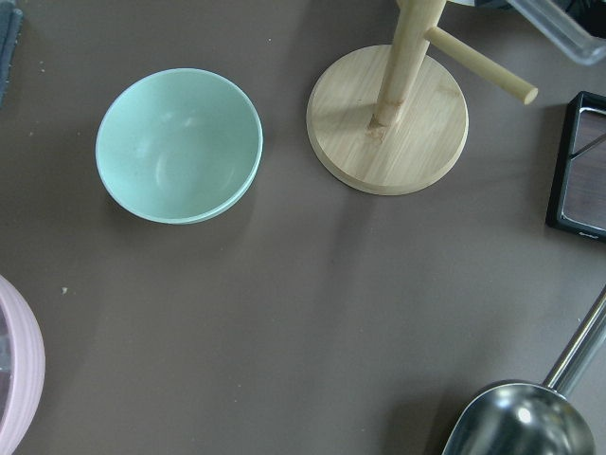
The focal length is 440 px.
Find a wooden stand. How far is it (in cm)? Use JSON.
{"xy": [388, 122], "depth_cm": 39.7}
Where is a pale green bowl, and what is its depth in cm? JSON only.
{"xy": [180, 137], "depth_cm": 40.0}
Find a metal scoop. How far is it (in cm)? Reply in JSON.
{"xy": [516, 417], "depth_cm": 33.1}
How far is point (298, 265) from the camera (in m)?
0.384
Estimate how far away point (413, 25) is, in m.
0.274
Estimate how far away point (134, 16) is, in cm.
44.9
